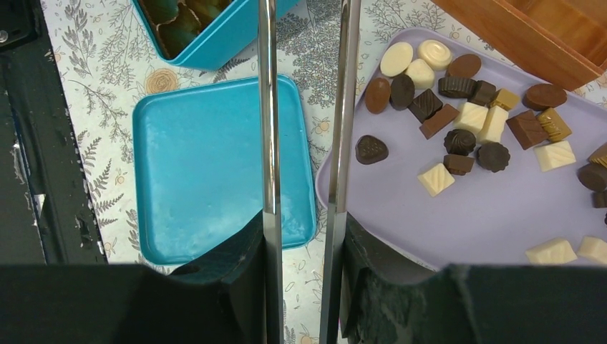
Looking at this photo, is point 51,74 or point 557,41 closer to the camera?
point 557,41

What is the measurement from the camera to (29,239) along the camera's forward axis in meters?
0.33

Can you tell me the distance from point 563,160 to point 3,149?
59.5 cm

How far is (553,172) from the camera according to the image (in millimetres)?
307

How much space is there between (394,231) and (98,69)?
381mm

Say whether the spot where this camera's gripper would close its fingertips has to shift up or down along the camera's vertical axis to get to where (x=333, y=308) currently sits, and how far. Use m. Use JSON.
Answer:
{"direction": "down", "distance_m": 0.027}

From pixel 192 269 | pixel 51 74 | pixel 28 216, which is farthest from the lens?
pixel 51 74

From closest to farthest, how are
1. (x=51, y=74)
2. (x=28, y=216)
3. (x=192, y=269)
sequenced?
(x=192, y=269) < (x=28, y=216) < (x=51, y=74)

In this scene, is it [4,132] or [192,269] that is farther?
[4,132]

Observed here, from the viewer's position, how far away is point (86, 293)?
0.03 meters

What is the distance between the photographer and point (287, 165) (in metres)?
0.33

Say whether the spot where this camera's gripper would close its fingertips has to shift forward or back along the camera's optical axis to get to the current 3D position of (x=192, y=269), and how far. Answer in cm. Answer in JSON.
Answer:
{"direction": "back", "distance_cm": 7.4}

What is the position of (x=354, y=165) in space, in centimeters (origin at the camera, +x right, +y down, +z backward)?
(5.0, -1.1, -32.3)

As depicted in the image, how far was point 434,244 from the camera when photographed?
0.31 meters

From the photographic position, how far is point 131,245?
12.98 inches

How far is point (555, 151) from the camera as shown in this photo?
295 mm

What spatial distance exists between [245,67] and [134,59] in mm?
134

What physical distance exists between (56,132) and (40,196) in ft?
0.24

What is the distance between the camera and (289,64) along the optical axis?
0.34m

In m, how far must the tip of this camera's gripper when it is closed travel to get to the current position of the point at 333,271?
0.05

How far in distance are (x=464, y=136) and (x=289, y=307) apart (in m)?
0.24

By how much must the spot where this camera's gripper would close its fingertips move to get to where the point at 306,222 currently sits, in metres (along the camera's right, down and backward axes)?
(0.000, 0.030, -0.168)

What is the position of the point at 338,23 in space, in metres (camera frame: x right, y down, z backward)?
(0.037, -0.172, -0.348)

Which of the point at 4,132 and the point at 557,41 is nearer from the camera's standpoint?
the point at 557,41

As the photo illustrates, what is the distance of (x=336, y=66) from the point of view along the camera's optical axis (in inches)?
13.43

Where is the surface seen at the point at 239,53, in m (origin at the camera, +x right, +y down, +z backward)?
(-0.076, -0.139, -0.350)

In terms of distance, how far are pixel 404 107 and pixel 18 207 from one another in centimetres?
43.1
